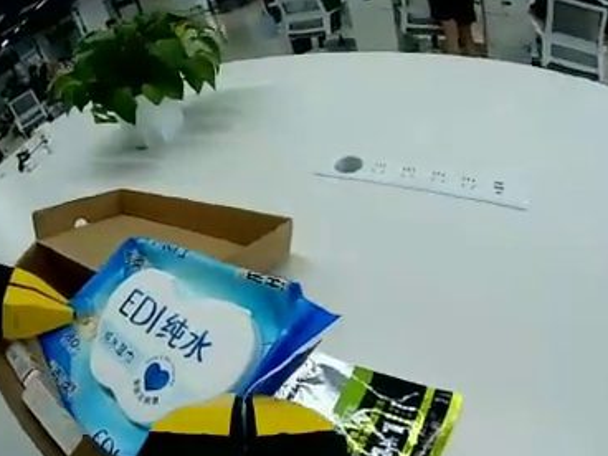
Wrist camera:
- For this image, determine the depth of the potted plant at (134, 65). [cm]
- 55.0 cm
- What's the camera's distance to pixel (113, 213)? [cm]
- 47.2 cm
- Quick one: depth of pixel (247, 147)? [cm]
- 59.6 cm
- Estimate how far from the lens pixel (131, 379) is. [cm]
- 14.1 cm
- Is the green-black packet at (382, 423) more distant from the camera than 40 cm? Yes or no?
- no
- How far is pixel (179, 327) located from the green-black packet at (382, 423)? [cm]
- 17.5 cm
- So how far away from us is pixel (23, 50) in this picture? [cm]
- 417.1 cm
